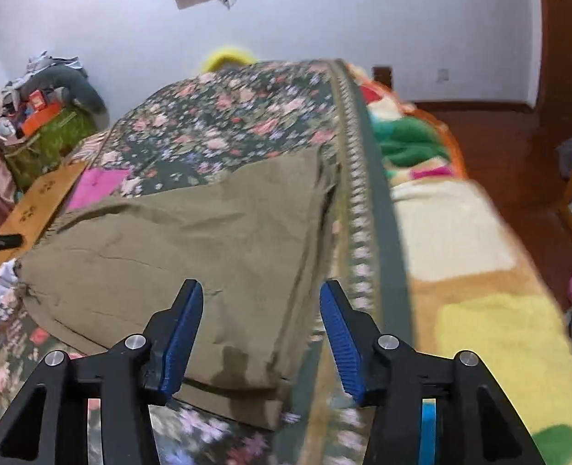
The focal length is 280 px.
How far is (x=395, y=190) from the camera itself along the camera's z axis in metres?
0.28

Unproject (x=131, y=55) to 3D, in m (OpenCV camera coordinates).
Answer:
(-0.886, -1.031, 1.236)

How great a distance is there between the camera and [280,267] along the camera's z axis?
0.851ft

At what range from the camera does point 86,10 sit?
948 mm

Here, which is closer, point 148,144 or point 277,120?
point 277,120

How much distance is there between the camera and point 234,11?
3.693 feet

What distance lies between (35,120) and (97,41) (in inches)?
23.87

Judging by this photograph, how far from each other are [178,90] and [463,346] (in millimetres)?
895

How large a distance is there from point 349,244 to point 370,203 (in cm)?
5.7

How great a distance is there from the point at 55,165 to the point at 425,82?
229.9 centimetres

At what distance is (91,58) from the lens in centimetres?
119.0

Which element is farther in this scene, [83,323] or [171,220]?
[171,220]

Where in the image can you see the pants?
[194, 254]

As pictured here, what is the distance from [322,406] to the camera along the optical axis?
15.0 cm

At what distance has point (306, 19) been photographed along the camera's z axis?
1178mm

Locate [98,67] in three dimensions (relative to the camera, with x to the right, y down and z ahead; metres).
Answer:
(-1.141, -1.015, 1.243)

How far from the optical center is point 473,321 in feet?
0.55

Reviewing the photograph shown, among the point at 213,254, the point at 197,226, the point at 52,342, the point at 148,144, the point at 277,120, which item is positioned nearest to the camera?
the point at 52,342
